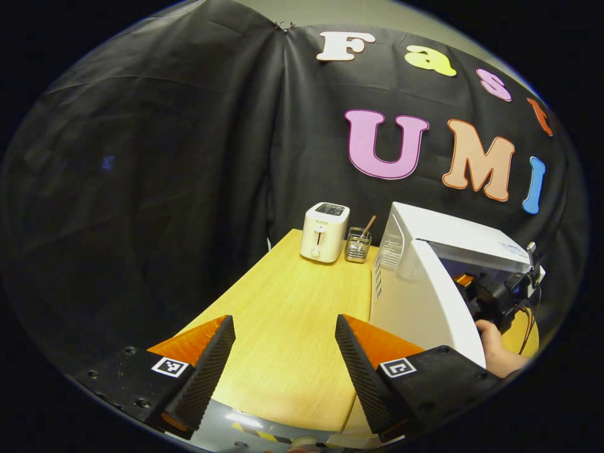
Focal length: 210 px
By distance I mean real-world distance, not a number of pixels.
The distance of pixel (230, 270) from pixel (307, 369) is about 58.3 cm.
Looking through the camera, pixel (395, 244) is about 38.2 cm away.
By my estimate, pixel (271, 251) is 64.3 cm from the camera.
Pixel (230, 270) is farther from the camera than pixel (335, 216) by 18.5 cm.
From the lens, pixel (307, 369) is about 26.2 cm away.
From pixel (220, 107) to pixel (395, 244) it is 63.0 cm.
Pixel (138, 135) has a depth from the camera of 27.8 cm.
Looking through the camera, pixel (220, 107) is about 46.9 cm away.
